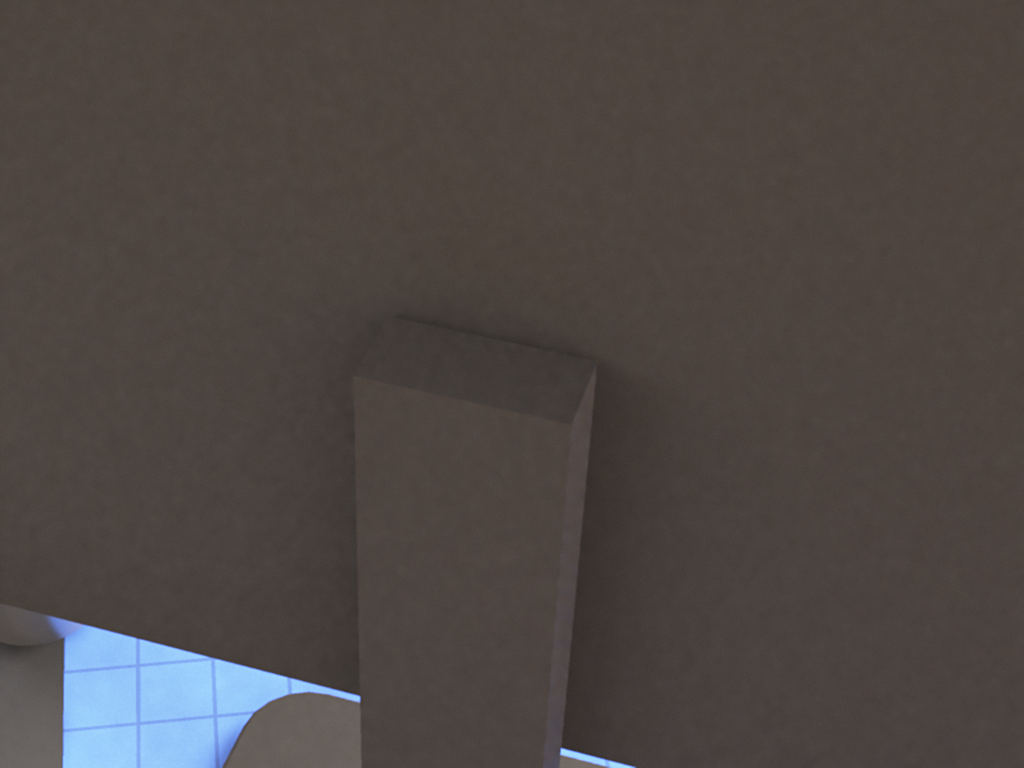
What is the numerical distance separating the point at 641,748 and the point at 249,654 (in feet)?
0.41

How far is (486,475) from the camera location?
17.75 inches

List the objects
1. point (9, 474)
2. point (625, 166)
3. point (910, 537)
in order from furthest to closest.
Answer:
point (9, 474), point (910, 537), point (625, 166)

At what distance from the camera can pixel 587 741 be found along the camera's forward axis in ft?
1.79

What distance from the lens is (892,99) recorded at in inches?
15.15

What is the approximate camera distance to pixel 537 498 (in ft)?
1.48

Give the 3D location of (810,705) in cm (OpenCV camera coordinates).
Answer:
(8.4, 9.0, 50.8)

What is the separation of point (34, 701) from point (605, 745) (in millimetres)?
275

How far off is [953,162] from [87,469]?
0.893ft

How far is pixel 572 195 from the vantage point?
1.389 feet

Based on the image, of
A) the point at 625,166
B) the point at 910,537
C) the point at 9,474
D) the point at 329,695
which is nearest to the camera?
the point at 625,166

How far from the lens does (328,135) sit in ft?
1.42

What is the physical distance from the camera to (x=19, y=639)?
73.2cm

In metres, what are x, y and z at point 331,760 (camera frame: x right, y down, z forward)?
(-0.068, 0.143, 0.688)

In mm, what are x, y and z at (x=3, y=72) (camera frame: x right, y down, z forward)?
(-126, -77, 449)

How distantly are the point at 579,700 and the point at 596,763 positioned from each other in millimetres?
178

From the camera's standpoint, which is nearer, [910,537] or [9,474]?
[910,537]

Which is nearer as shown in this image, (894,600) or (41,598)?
(894,600)

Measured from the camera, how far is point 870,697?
500 mm

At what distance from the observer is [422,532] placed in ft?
1.54

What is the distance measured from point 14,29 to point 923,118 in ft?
0.71

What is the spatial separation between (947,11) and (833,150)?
0.135 feet

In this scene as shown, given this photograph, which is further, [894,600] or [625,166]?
[894,600]
